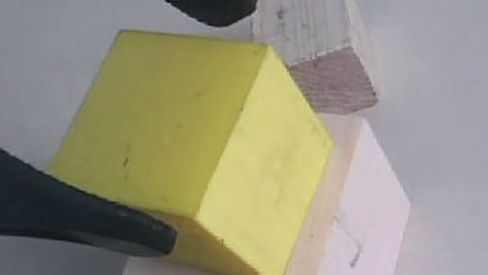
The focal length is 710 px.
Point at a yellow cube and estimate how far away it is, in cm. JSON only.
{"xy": [195, 131], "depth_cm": 21.2}
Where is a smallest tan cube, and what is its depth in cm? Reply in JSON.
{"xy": [307, 19], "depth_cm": 33.8}
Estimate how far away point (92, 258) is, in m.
0.39
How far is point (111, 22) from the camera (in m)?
0.47
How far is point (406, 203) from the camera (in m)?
0.33
